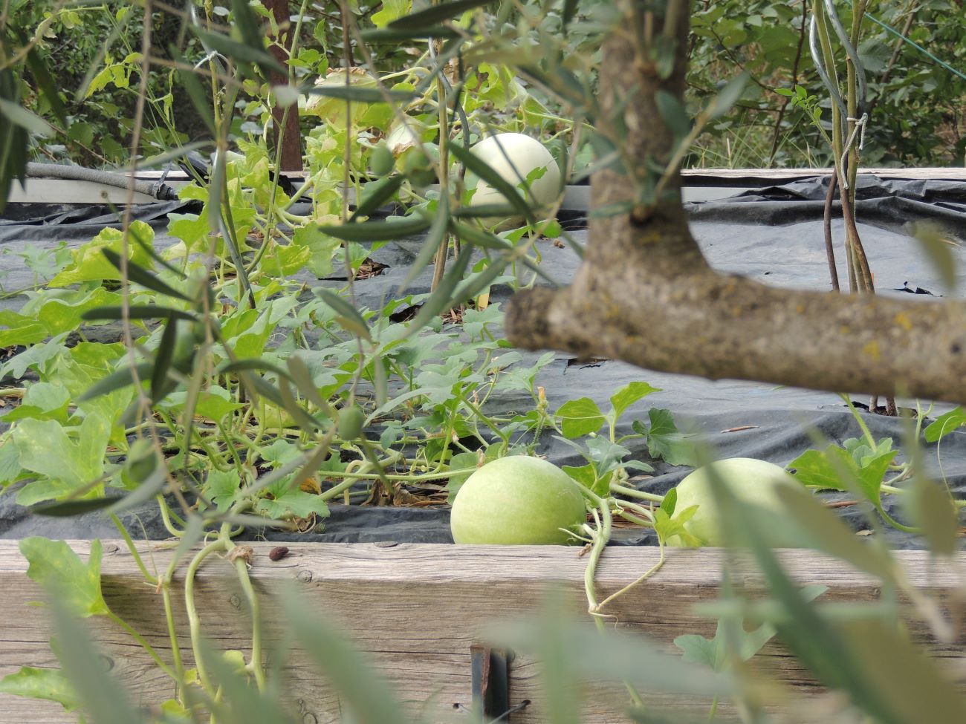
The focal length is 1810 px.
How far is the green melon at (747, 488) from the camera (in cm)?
178.3
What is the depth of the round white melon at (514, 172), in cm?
516.4
